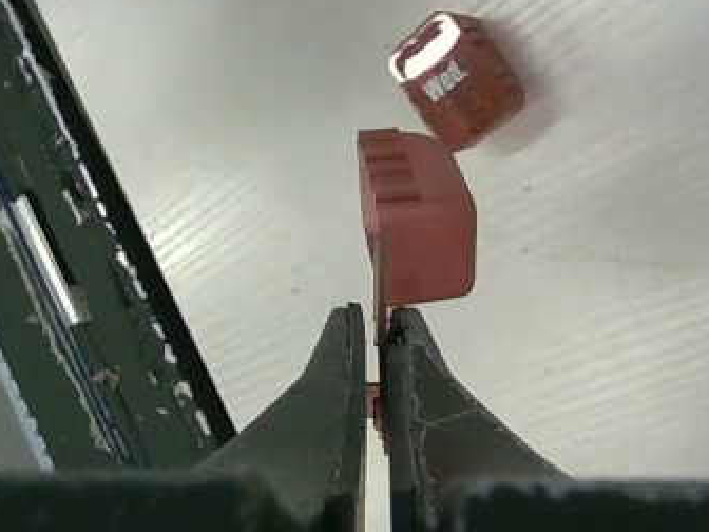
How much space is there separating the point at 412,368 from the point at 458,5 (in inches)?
7.43

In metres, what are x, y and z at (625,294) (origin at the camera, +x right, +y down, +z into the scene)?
(0.086, 0.009, 0.258)

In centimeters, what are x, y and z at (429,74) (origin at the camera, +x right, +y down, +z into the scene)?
(2.3, -6.0, 25.4)

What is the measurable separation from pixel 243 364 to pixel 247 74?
0.120 m

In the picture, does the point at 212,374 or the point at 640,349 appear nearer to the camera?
the point at 640,349

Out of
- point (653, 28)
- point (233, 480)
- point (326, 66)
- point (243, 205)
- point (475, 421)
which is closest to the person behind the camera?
point (233, 480)

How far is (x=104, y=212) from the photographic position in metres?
0.381

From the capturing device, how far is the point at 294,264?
329mm

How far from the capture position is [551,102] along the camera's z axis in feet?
0.847

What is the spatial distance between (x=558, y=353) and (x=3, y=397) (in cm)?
31.0

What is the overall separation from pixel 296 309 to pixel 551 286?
0.355ft

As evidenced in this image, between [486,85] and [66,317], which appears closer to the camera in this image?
[486,85]

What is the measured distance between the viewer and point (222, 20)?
323 millimetres

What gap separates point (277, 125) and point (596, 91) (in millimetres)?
126

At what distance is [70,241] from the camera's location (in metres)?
0.397

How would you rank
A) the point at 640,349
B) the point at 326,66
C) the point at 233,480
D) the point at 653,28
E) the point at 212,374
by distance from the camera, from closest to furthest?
the point at 233,480 → the point at 653,28 → the point at 640,349 → the point at 326,66 → the point at 212,374

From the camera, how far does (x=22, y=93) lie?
1.296 feet

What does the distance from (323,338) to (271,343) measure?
218 millimetres

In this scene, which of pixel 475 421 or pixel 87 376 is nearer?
pixel 475 421

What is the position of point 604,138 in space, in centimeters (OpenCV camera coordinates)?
(7.8, -4.0, 25.1)

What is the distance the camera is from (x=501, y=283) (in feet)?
0.922

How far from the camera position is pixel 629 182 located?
9.84 inches

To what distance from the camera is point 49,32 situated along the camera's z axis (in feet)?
1.271
